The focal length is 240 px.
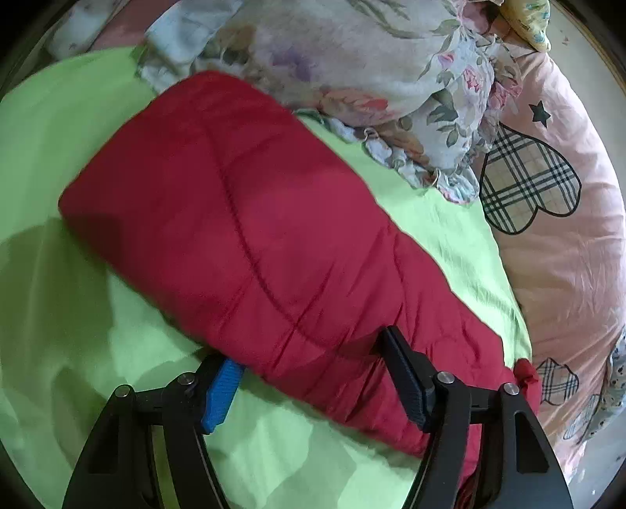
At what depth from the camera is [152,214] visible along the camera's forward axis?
0.262ft

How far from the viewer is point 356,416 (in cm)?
10.5

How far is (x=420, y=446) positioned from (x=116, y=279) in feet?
0.66

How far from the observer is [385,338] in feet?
0.34

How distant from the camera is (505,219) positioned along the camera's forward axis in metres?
0.32

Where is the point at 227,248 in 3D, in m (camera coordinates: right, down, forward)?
(-0.033, -0.005, 0.091)

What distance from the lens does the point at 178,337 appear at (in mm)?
101

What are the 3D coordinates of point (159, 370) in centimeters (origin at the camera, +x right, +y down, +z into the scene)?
(-7.4, 5.2, 9.1)

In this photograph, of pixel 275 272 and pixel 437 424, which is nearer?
pixel 437 424

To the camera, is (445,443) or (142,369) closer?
(445,443)

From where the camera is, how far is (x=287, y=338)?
0.326 ft

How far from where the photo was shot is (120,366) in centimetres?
8.3

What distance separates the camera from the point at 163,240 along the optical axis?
80mm

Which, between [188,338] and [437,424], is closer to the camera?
[437,424]

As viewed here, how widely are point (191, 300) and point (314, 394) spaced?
70 mm

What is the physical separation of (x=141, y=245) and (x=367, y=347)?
11.1 cm

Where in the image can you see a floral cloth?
(372, 59)

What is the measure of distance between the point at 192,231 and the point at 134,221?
0.087 ft
